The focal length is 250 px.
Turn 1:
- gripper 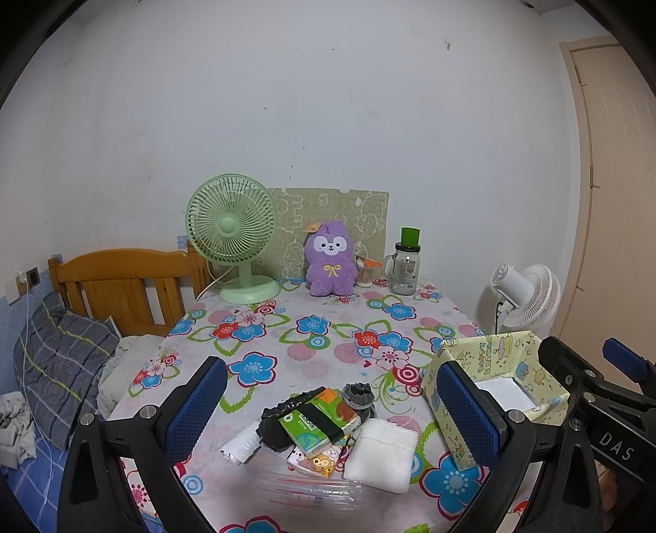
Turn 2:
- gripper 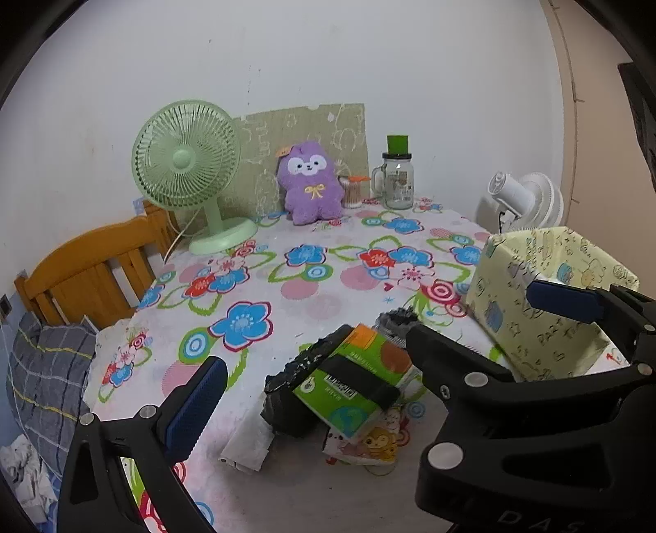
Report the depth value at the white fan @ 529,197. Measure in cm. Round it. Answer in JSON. {"answer_cm": 60}
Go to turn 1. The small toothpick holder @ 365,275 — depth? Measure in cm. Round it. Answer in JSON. {"answer_cm": 74}
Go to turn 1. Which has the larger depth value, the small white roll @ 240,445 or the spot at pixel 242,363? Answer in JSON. {"answer": "spot at pixel 242,363"}
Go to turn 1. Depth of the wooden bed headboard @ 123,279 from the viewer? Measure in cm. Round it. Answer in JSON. {"answer_cm": 71}
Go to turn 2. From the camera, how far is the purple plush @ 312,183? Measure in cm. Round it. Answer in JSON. {"answer_cm": 53}
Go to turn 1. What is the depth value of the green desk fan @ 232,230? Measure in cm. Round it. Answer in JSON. {"answer_cm": 51}
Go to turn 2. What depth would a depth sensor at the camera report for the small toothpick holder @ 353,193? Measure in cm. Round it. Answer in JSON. {"answer_cm": 61}
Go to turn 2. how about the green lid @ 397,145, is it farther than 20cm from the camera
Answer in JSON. {"answer": true}
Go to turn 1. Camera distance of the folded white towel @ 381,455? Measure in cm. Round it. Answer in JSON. {"answer_cm": 23}
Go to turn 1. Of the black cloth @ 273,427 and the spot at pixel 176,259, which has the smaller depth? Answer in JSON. {"answer": "black cloth @ 273,427"}
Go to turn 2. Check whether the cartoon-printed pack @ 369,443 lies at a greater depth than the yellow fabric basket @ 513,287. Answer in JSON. {"answer": false}
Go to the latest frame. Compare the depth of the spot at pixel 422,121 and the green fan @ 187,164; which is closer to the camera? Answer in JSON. {"answer": "green fan @ 187,164"}
